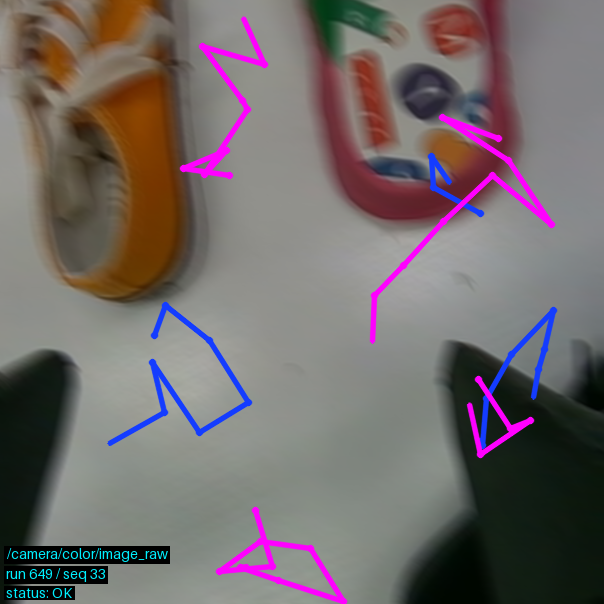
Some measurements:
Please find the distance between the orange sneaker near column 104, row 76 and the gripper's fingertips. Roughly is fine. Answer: Around 18 cm
